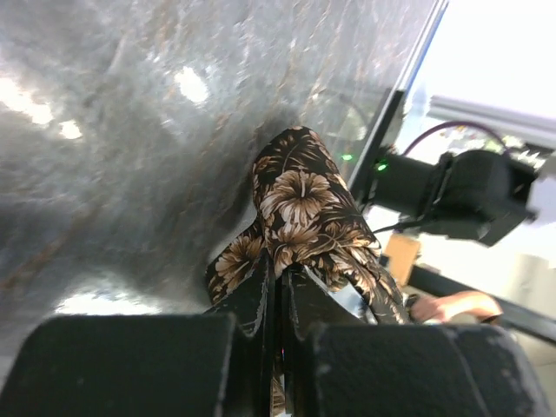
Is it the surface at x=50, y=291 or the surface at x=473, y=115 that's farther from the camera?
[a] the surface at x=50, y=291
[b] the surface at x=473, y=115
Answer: b
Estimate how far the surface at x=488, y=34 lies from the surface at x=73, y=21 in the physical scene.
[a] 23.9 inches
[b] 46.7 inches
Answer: a
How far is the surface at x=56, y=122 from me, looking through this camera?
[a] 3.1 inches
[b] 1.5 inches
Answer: a
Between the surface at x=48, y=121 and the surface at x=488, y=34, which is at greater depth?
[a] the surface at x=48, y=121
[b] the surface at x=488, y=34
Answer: b
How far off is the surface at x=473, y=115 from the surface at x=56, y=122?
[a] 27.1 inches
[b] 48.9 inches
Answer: a
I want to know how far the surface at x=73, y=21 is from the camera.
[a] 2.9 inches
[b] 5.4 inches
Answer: a
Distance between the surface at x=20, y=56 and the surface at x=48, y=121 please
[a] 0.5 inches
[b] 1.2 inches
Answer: a
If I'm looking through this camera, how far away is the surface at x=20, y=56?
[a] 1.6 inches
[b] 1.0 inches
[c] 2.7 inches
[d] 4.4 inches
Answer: c
